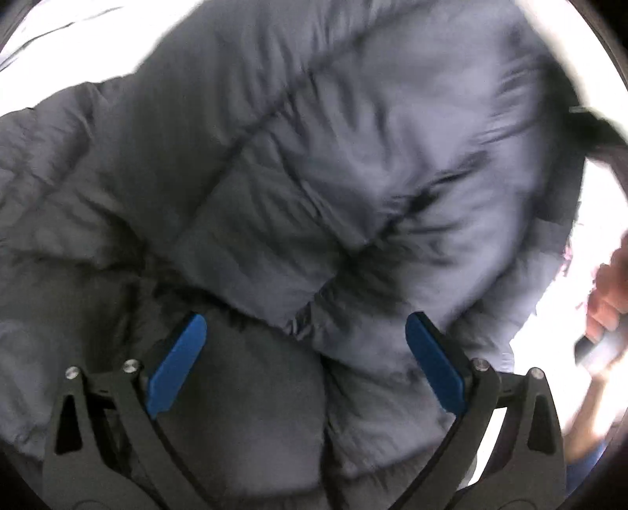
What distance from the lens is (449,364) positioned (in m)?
0.069

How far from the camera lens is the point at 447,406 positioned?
2.48 inches

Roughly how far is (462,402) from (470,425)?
16 millimetres

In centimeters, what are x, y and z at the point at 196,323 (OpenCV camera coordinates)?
(-5.0, 3.1, 9.6)

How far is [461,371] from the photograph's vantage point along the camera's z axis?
0.063m

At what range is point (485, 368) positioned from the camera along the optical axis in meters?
0.061

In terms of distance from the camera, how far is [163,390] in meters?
0.061

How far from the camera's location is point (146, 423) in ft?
0.133

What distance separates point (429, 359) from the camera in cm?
8.5

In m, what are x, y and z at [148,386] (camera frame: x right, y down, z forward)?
(-0.050, 0.042, 0.055)

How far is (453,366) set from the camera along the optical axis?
0.220 ft

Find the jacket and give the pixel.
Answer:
(334, 177)
